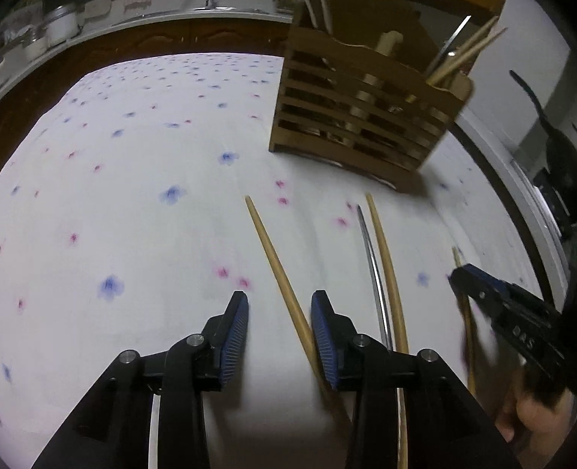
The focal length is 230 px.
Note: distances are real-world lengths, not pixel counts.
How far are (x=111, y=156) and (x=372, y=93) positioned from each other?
0.734ft

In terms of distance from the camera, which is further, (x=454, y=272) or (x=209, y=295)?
(x=454, y=272)

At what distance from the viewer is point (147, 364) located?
0.065 metres

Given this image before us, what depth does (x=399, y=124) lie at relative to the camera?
0.158m

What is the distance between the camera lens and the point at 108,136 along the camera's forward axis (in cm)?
16.8

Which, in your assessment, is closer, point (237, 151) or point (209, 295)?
point (209, 295)

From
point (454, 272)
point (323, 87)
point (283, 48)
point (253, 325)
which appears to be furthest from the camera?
point (283, 48)

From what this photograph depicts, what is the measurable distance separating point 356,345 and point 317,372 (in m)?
0.049

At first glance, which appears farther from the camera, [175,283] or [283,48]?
[283,48]

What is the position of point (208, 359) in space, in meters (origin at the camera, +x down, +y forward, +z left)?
(0.045, 0.071, 0.028)

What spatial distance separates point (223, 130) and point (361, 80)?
133 mm

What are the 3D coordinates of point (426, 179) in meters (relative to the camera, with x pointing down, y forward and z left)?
(-0.067, 0.242, -0.167)

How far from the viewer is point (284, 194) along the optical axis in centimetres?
17.4

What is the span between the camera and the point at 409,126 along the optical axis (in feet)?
0.514

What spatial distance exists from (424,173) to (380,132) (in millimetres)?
125

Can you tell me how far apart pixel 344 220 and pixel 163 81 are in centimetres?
31.6

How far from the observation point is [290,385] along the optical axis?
0.345 ft

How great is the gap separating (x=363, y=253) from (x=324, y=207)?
0.149 feet

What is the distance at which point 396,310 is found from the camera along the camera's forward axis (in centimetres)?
14.2

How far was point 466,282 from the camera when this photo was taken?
151mm

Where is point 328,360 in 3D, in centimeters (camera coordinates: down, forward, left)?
(5.1, 8.3, -1.7)

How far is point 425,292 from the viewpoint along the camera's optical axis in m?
0.157

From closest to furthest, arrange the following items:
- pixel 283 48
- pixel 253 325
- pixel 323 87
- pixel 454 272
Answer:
pixel 253 325 → pixel 323 87 → pixel 454 272 → pixel 283 48
